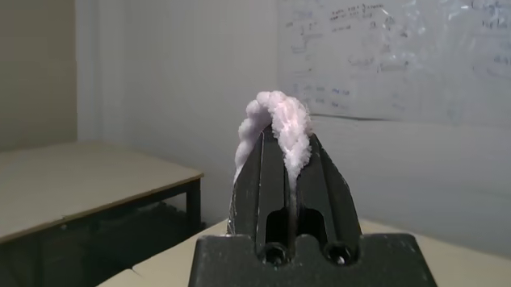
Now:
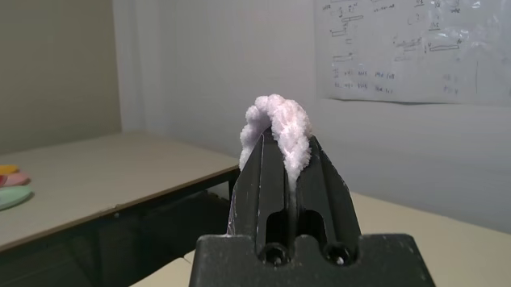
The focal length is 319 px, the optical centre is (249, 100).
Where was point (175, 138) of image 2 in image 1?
[134, 148]
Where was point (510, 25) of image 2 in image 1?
[449, 51]
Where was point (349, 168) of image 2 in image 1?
hidden
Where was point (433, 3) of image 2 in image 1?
[384, 27]
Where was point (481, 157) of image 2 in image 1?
[424, 171]
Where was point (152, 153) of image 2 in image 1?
[107, 163]
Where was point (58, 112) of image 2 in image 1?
[7, 117]
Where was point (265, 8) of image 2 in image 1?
[230, 22]
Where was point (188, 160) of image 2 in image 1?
[145, 171]
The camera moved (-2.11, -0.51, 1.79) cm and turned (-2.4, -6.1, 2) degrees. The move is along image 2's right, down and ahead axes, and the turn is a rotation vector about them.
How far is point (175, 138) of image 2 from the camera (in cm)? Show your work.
Same point in image 1: (134, 148)
Lens distortion: small
With the camera's turn undone = (134, 148) rotated by (2.4, 6.1, -2) degrees = (173, 136)
Shift in x = 173 - 175 = -2 px, too small to triangulate
Estimated depth ≈ 223.3 cm
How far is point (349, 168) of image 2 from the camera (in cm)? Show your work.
Same point in image 1: hidden, so can't triangulate
Estimated depth ≈ 137.3 cm
